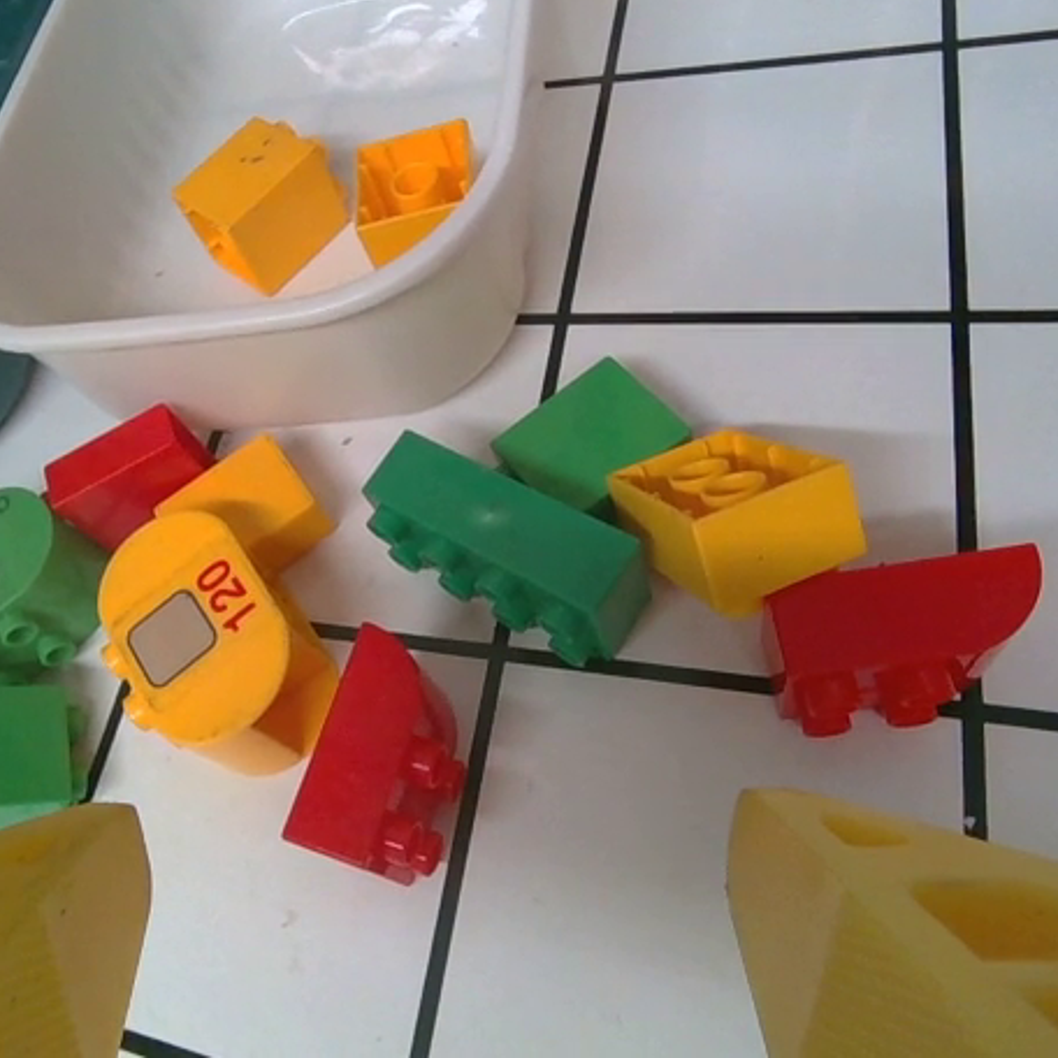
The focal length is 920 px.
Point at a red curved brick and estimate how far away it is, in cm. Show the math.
Position in the image: (379, 757)
Opposite edges: (353, 867), (426, 676)
Size in pixels = √((426 − 353)² + (867 − 676)²) = 204 px
True size ≈ 4.0 cm
Depth = focal length × true size ÷ size in pixels = 920 × 4.0 ÷ 204 = 18.0 cm
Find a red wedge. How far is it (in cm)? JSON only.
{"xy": [901, 629], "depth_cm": 16.6}
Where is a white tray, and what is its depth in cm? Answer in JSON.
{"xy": [251, 351], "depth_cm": 21.9}
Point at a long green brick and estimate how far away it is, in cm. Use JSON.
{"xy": [506, 544], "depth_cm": 19.8}
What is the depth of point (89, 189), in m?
0.305
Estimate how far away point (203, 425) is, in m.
0.269
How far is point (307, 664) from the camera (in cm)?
21.2
